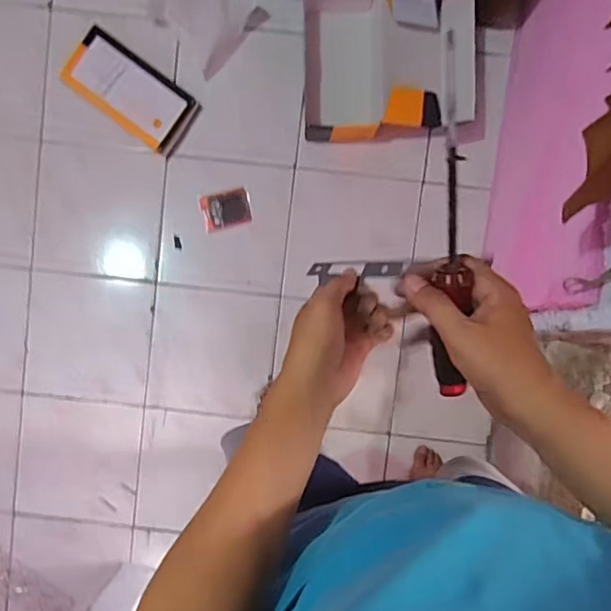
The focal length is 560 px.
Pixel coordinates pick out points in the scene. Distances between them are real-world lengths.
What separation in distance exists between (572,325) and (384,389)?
0.487 meters

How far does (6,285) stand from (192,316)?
45.6 cm

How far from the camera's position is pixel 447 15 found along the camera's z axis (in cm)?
137.7

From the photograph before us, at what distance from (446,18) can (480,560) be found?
133.8 cm

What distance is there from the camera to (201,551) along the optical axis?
1.238 ft

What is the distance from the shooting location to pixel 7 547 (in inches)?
50.43

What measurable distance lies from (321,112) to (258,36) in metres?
0.232

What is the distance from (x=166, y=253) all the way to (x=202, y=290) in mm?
122

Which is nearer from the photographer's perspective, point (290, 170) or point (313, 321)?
point (313, 321)

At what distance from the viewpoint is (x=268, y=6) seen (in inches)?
56.33

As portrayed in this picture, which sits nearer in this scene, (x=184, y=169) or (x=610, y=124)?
(x=610, y=124)

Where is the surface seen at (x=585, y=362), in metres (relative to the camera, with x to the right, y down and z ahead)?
(0.523, 0.115, 1.067)

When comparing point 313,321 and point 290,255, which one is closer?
point 313,321

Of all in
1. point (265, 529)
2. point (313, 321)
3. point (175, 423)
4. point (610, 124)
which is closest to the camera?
point (265, 529)

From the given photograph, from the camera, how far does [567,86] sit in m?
1.133

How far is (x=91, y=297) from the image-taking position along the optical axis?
4.419 feet

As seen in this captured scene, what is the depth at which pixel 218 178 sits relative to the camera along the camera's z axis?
1.368 m

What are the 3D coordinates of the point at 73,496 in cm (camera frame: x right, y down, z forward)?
(-58.9, 48.5, 131.6)

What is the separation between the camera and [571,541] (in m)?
0.335

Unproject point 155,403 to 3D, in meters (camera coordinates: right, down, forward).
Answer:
(-0.370, 0.246, 1.326)

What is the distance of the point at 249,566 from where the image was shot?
384 mm

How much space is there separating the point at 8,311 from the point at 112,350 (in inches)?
10.58

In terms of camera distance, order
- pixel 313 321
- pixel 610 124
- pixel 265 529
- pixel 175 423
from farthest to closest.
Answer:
1. pixel 175 423
2. pixel 610 124
3. pixel 313 321
4. pixel 265 529
